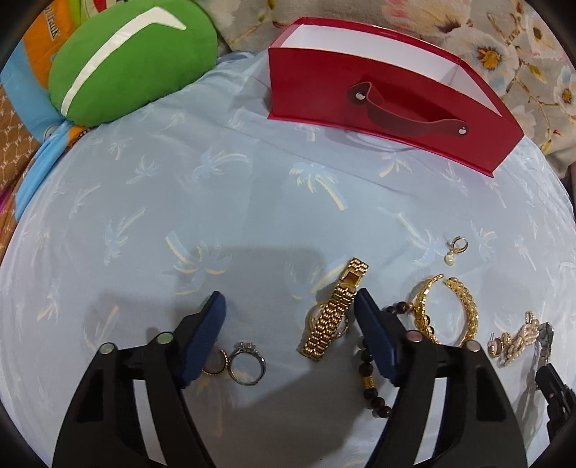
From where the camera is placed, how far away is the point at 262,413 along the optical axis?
0.290 ft

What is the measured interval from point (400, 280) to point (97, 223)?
255 millimetres

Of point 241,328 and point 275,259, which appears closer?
point 241,328

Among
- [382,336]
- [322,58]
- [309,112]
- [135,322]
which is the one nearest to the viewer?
[382,336]

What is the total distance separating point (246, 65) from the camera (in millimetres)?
287

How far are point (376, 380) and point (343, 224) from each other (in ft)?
0.350

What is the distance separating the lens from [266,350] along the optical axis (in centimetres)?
10.8

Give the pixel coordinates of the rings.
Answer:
(237, 360)

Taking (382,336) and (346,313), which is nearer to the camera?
(382,336)

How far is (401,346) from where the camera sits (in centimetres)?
6.8

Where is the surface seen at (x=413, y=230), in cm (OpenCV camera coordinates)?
(9.9, -0.3, 15.4)

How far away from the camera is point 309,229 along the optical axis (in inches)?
5.98

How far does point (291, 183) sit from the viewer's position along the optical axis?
17.3 cm

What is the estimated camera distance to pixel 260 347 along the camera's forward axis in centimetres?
10.9

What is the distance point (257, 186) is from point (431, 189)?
16.6 centimetres

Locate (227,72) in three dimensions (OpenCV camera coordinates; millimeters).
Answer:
(-100, -265, 284)

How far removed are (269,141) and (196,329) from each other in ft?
0.597

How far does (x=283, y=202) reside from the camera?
6.41 inches
